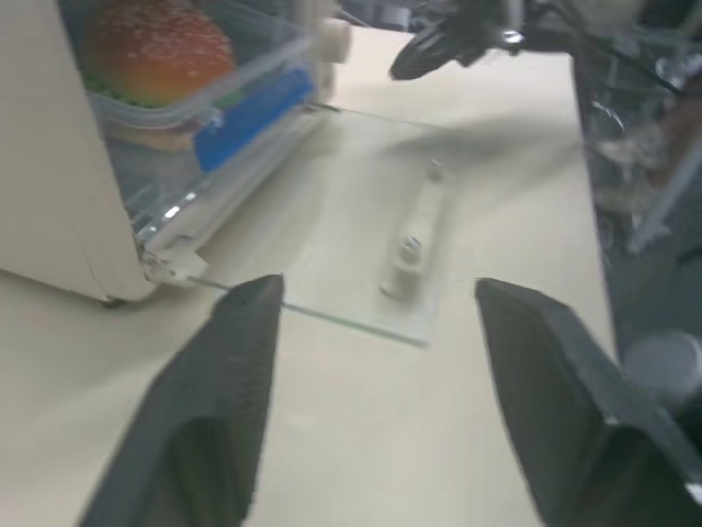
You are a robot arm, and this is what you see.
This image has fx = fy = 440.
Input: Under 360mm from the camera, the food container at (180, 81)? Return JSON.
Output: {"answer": true}
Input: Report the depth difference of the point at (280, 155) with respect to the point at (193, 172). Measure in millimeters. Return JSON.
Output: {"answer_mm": 77}
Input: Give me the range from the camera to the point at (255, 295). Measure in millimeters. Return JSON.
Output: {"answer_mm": 83}
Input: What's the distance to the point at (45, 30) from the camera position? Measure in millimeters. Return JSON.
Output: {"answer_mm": 135}
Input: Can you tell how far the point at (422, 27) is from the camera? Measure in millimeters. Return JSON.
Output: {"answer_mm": 340}
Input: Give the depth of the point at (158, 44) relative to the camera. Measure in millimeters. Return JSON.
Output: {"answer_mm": 223}
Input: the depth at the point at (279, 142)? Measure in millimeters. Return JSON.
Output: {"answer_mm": 319}
